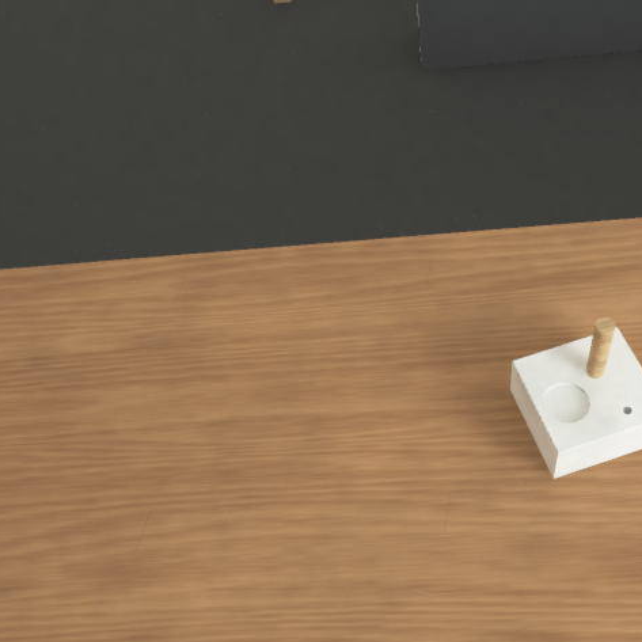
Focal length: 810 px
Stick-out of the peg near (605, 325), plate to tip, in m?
About 0.06 meters.

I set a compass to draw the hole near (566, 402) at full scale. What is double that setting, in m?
About 0.03 meters.

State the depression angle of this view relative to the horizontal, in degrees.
About 53°.

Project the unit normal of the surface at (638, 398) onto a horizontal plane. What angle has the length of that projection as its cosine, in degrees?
About 90°.

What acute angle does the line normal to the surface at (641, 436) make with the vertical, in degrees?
About 90°.

